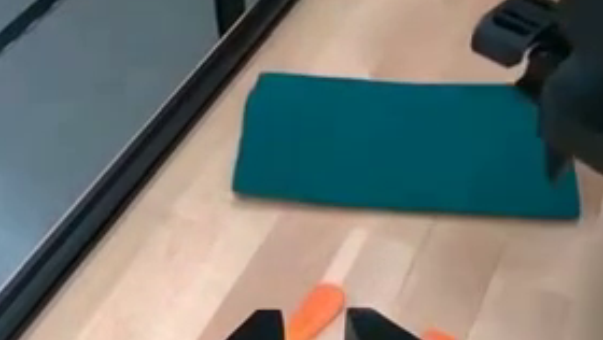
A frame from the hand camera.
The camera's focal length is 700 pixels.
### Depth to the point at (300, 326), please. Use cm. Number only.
41.5

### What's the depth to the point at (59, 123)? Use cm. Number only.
184.7

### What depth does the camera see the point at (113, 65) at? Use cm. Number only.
202.0

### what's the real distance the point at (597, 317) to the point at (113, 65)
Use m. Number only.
1.798

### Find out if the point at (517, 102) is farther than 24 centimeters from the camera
Yes

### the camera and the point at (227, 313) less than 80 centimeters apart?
Yes

